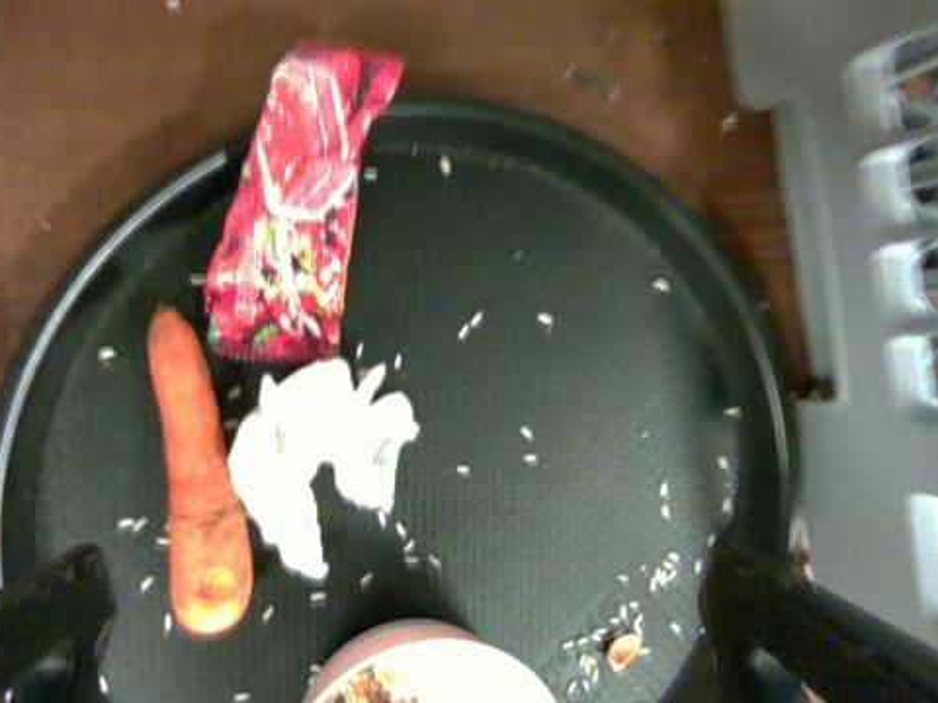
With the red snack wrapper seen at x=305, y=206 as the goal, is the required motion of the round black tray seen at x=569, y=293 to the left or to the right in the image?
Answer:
left
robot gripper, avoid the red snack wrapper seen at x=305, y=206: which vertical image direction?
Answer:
down
